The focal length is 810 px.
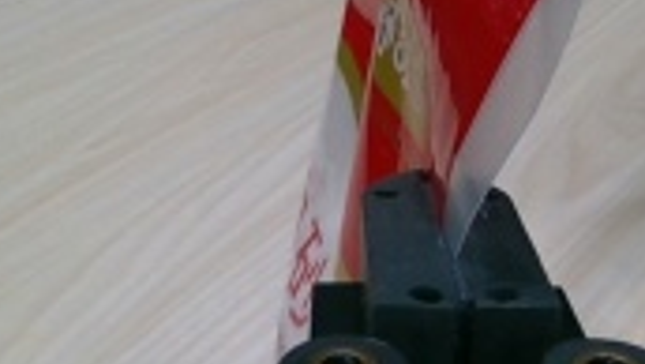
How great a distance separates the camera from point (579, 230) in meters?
0.34

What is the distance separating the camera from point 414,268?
9.2 centimetres

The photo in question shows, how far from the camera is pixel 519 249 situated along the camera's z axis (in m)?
0.10

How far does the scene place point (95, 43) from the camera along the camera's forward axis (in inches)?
18.18

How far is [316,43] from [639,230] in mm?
207

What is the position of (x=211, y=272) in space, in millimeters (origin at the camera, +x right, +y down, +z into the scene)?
(-44, 36, 326)

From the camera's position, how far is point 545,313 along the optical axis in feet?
0.27

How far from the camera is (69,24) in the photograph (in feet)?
1.57

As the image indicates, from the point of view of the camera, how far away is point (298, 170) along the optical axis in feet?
1.22

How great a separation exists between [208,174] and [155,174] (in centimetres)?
2.4

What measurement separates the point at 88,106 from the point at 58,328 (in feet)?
0.47

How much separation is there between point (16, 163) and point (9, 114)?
4.1 centimetres

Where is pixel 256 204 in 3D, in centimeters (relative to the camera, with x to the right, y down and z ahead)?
(-2.8, 1.0, 35.7)

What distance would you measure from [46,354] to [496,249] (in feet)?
0.79

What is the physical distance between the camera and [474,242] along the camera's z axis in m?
0.10

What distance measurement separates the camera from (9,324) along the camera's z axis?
30.9cm

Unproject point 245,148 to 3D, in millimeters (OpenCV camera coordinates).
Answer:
(-35, -15, 386)
